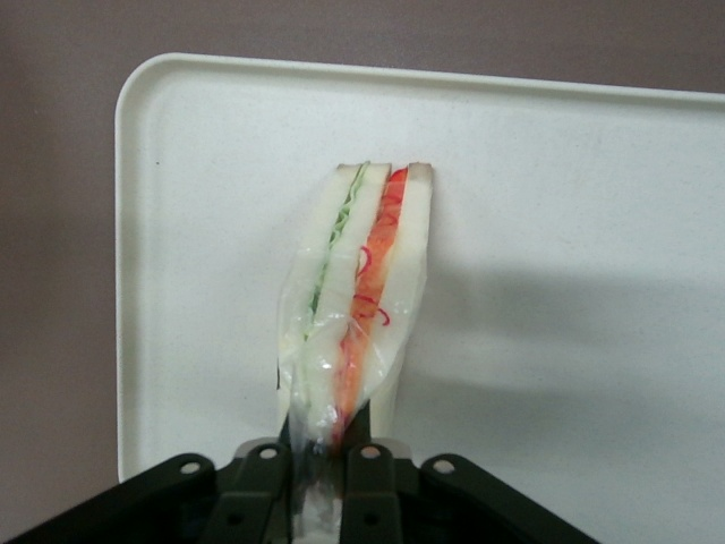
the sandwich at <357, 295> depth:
0.151 metres.
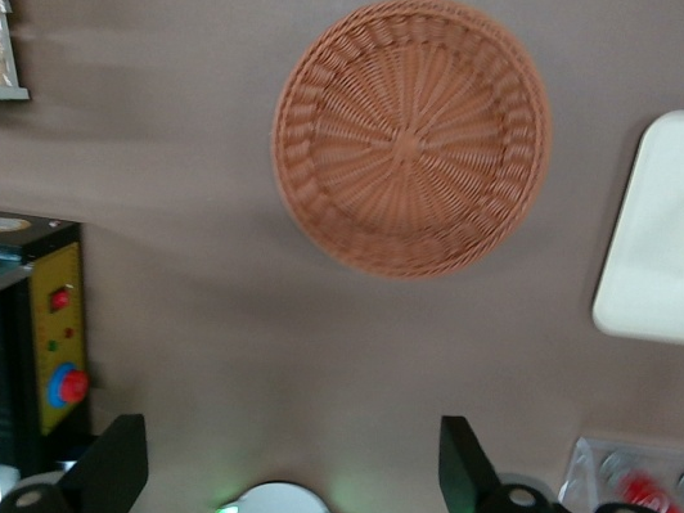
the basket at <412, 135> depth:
0.572 metres.
